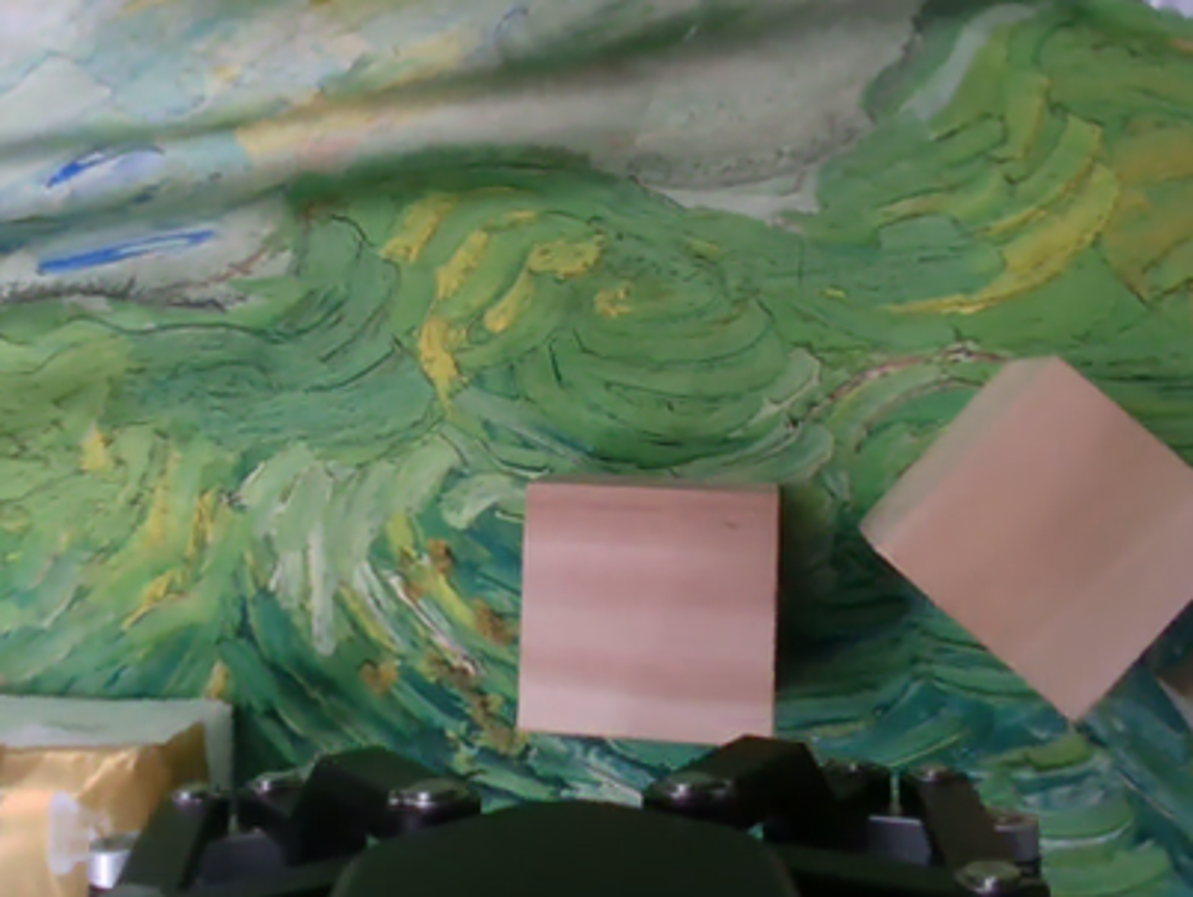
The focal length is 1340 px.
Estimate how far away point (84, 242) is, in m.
0.39
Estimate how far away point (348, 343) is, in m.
0.38
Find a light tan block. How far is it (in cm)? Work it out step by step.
Location: (1055, 527)
Edge pixels: (967, 627), (1143, 431)
Span in the image = sqrt((1143 - 967)^2 + (627 - 431)^2) = 263 px
Physical span: about 5.9 cm
Depth = focal length * physical span / span in the image = 1340 * 5.9 / 263 = 30.1 cm
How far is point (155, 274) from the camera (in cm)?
38.8
